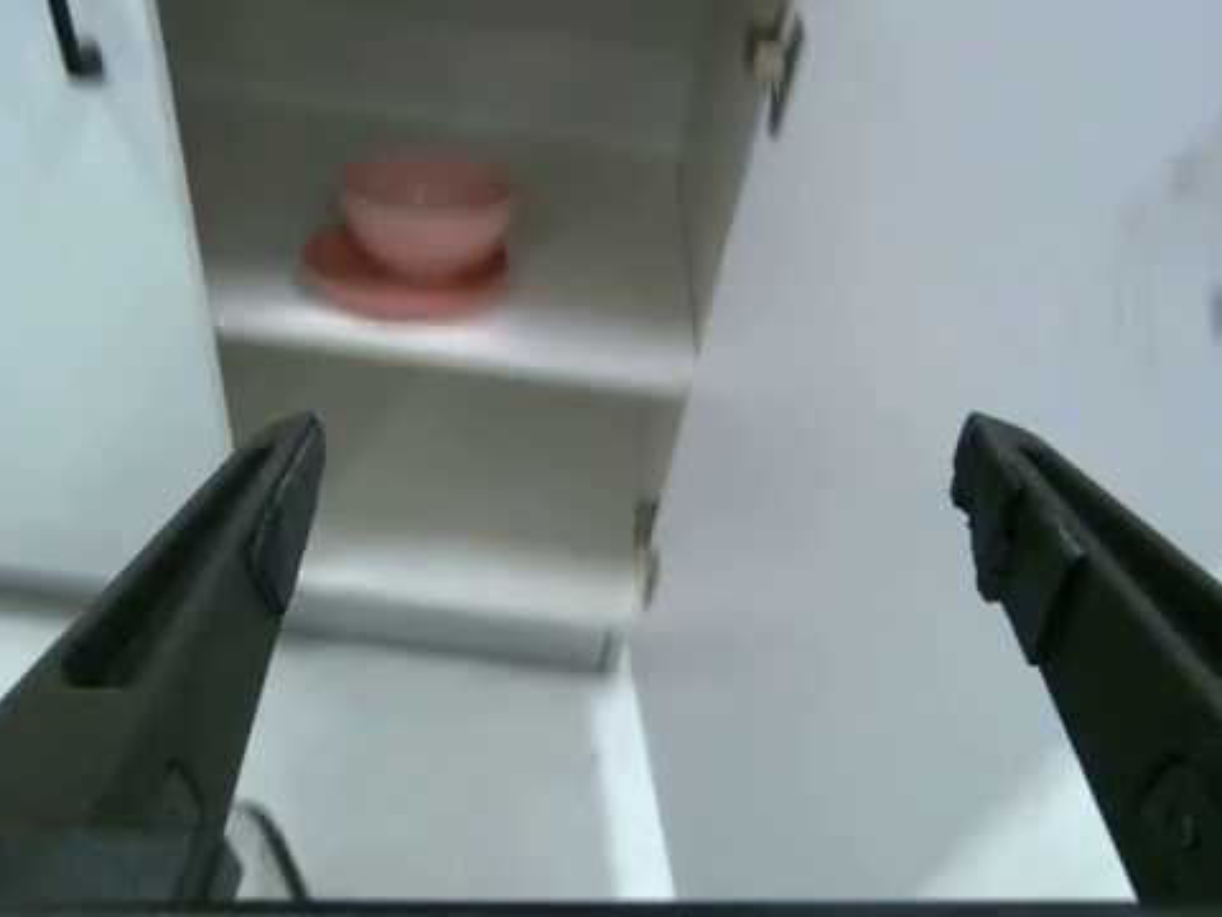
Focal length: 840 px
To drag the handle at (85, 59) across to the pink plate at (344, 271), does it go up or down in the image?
Down.
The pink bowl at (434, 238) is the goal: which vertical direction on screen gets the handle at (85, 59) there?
Down.
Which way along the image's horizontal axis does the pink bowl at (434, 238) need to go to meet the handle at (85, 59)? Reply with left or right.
Left.
